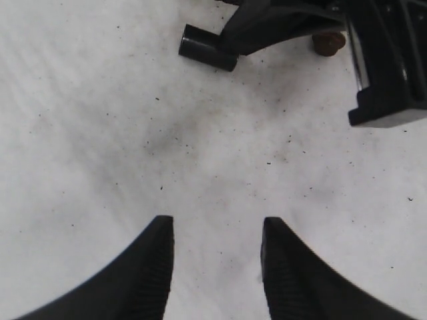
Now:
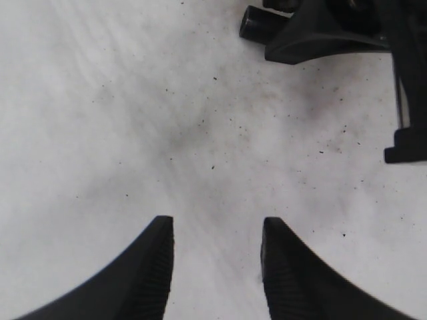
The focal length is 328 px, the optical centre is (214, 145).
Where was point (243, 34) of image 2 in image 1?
[183, 51]
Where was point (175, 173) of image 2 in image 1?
[123, 197]
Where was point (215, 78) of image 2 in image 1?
[157, 98]
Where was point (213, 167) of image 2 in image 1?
[161, 188]
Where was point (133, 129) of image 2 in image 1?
[75, 156]
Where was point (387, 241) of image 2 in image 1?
[341, 245]
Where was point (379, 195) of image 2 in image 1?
[329, 201]
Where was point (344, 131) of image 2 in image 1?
[289, 140]
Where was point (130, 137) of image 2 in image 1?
[72, 164]
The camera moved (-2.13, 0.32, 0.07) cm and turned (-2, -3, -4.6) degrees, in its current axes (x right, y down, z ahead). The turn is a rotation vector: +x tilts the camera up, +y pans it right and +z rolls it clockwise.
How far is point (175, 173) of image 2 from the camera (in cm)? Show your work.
Same point in image 1: (123, 197)
Lens distortion: small
Without the rotation = (123, 197) rotated by (2, 3, 4.6) degrees = (138, 178)
Parallax in x = 138 - 175 = -37 px
Pixels from centre = 138 - 214 = -76 px
Depth = (focal length · move right - pixels from centre · move ahead) / parallax = (328 · (-2.13) - (-76) · 0.07) / (-37) = (-698.64 - (-5.32)) / (-37) = -693.32 / (-37) = 18.7 cm
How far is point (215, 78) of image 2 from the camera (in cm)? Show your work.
Same point in image 1: (157, 98)
Lens distortion: small
Without the rotation = (157, 98) rotated by (2, 3, 4.6) degrees = (179, 83)
Parallax in x = 179 - 215 = -36 px
Pixels from centre = 179 - 214 = -35 px
Depth = (focal length · move right - pixels from centre · move ahead) / parallax = (328 · (-2.13) - (-35) · 0.07) / (-36) = (-698.64 - (-2.45)) / (-36) = -696.19 / (-36) = 19.3 cm
